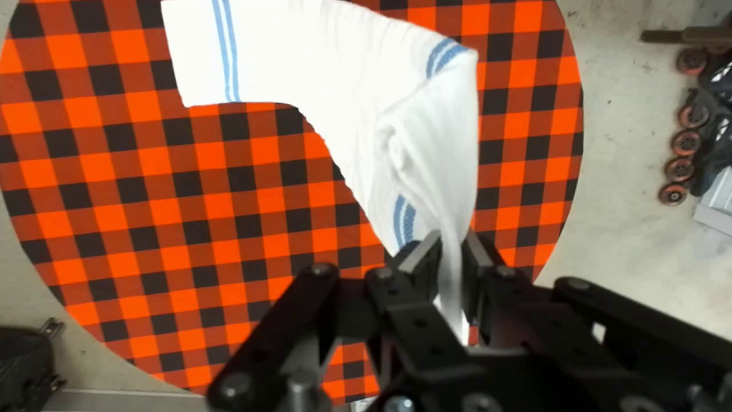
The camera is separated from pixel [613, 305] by 11cm.
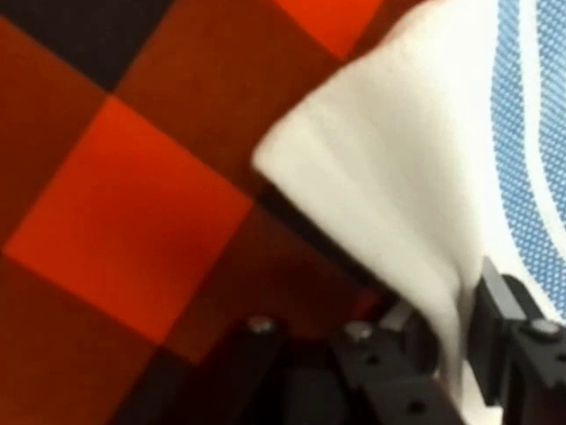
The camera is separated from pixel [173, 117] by 15cm.
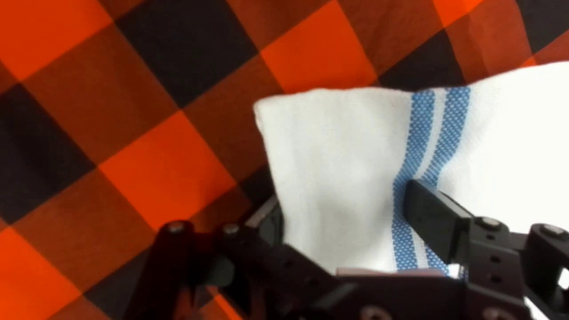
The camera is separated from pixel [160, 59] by 13cm.
